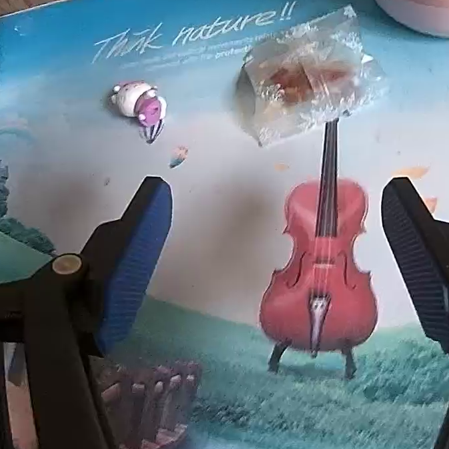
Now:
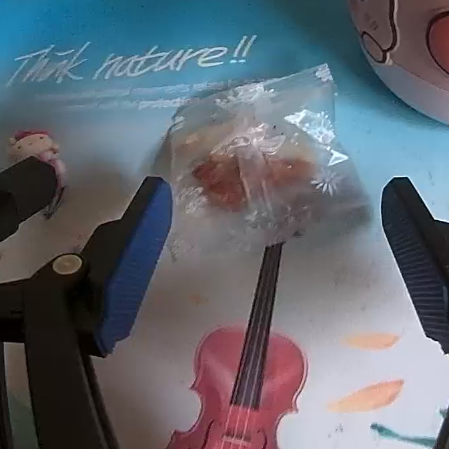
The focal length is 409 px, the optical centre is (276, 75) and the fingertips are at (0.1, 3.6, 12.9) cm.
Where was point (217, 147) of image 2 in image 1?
[285, 59]
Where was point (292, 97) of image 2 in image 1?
[331, 27]
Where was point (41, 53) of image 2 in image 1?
[119, 36]
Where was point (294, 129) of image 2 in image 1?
[336, 42]
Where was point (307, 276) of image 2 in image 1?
[357, 138]
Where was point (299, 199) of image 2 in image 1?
[345, 86]
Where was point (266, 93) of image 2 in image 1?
[312, 29]
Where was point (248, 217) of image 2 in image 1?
[313, 101]
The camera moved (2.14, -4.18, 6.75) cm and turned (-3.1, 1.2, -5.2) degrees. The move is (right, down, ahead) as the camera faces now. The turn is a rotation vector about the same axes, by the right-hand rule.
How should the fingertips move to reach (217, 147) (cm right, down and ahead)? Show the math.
In image 1: (285, 59)
Lens distortion: small
With the camera's turn undone = (285, 59) rotated by (3.1, -1.2, 5.2) degrees = (279, 37)
Disparity in y = 37 − 147 = -110 px
Pixels from centre = 37 − 75 = -38 px
Depth = (focal length × move down − pixels from centre × move ahead) / disparity = (409 × (-4.18) − (-38) × 6.75) / (-110) = (-1709.62 − (-256.5)) / (-110) = -1453.12 / (-110) = 13.2 cm
Right of the camera = (x − centre x) × depth / focal length = (217 − 276) × 13.2 / 409 = -1.9 cm
Down from the camera = (y − centre y) × depth / focal length = (147 − 75) × 13.2 / 409 = 2.3 cm
Offset = (right, down, depth) − fingertips = (-1.9, 2.3, 13.2) − (0.1, 3.6, 12.9) = (-2.0, -1.3, 0.3) cm
Would closing now pinch that exact spot? maybe
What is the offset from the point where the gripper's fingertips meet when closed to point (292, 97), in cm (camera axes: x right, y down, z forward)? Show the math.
In image 1: (331, 27)
Lens distortion: small
With the camera's turn undone = (331, 27) rotated by (3.1, -1.2, 5.2) degrees = (328, 9)
Disparity in y = 9 − 97 = -88 px
Pixels from centre = 9 − 75 = -66 px
Depth = (focal length × move down − pixels from centre × move ahead) / disparity = (409 × (-4.18) − (-66) × 6.75) / (-88) = (-1709.62 − (-445.5)) / (-88) = -1264.12 / (-88) = 14.4 cm
Right of the camera = (x − centre x) × depth / focal length = (292 − 276) × 14.4 / 409 = 0.6 cm
Down from the camera = (y − centre y) × depth / focal length = (97 − 75) × 14.4 / 409 = 0.8 cm
Offset = (right, down, depth) − fingertips = (0.6, 0.8, 14.4) − (0.1, 3.6, 12.9) = (0.5, -2.8, 1.5) cm
Would closing now pinch that exact spot? no
